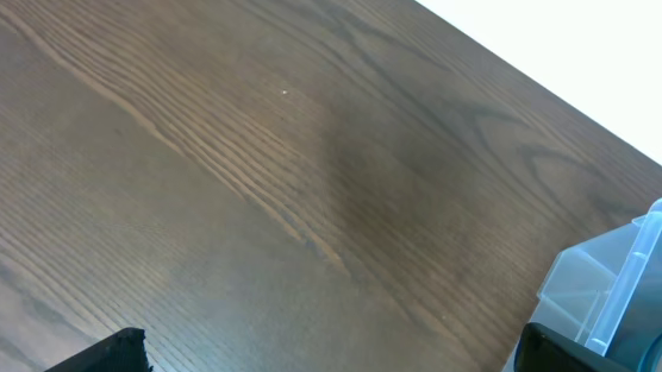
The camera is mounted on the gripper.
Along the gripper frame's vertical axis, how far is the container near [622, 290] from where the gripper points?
Down: 109 mm.
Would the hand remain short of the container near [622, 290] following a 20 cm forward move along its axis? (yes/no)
No.
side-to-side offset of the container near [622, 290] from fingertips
Right: 225 mm.
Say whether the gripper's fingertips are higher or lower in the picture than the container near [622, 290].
Lower.
